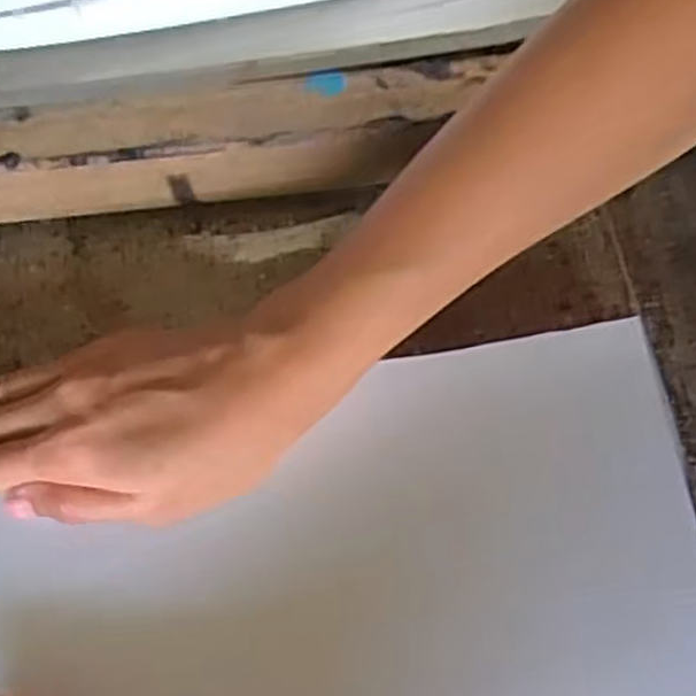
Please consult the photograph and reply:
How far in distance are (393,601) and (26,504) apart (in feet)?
0.449

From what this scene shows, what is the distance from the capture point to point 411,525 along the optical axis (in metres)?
0.308

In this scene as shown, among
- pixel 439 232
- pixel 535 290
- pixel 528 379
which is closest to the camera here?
pixel 439 232

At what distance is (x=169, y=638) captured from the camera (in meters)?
0.289

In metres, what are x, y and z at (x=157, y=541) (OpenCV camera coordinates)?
(-0.068, 0.070, 0.304)

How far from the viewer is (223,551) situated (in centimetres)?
30.3

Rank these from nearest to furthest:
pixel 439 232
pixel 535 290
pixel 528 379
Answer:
pixel 439 232 → pixel 528 379 → pixel 535 290

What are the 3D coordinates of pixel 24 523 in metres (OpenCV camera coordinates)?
(-0.118, 0.065, 0.310)

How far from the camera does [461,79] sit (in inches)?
13.96

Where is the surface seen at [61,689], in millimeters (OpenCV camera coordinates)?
(-97, 116, 283)

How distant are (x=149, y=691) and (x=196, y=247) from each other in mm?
188

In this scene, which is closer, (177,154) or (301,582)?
(301,582)

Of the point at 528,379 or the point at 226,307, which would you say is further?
the point at 226,307

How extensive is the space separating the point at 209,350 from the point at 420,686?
138 millimetres

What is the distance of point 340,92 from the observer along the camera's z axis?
35.6cm

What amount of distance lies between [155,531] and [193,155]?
148mm

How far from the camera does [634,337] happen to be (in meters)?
0.335

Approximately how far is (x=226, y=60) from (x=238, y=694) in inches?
10.92

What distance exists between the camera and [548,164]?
0.285m

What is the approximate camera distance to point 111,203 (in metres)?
0.374

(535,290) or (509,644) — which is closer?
(509,644)

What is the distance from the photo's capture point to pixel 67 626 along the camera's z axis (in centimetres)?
29.3

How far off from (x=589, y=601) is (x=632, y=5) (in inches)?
7.56
